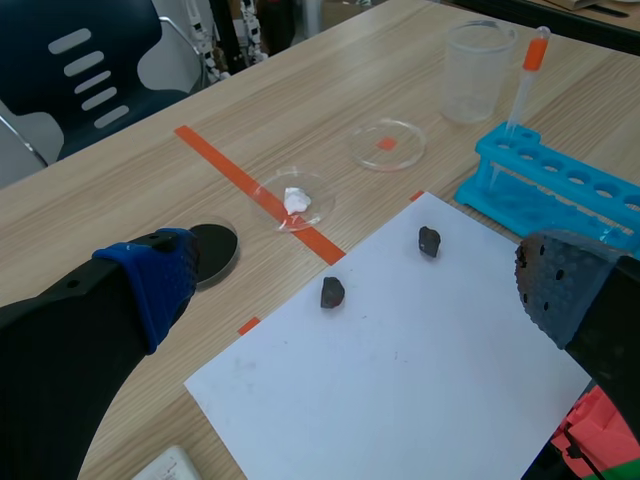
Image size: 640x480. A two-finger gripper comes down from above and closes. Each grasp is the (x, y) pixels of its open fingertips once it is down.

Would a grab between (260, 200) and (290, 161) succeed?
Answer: No

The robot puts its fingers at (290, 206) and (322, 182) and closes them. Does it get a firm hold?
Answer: No

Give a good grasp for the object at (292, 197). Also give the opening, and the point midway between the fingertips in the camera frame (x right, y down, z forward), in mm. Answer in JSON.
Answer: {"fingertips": [[276, 203], [319, 204]], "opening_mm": 47, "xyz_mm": [-27, -46, 418]}

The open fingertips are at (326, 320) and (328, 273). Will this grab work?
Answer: Yes

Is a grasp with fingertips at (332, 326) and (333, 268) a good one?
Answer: Yes

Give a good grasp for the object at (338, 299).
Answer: [[311, 294], [356, 297]]

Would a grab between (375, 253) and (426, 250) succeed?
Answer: No

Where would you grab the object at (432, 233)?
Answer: [[407, 247], [449, 246]]

